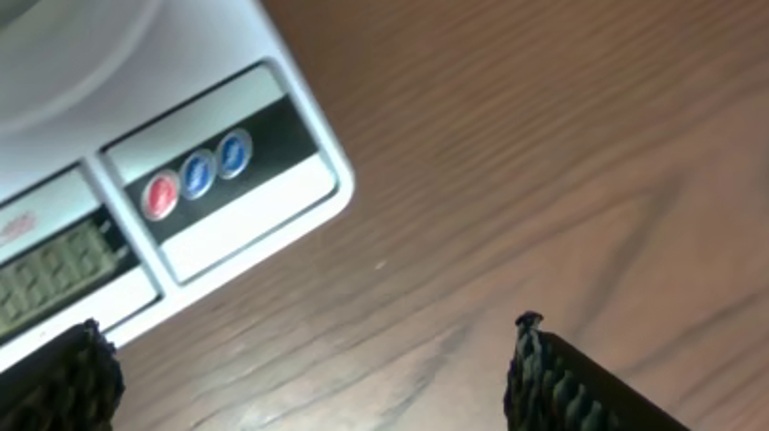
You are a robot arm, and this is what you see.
How far away does the scale at 60,205 sit from the point where this was shot? Answer: 20.6 cm
If you want to line up with the scale at 60,205, is it a left or a right move? Answer: left
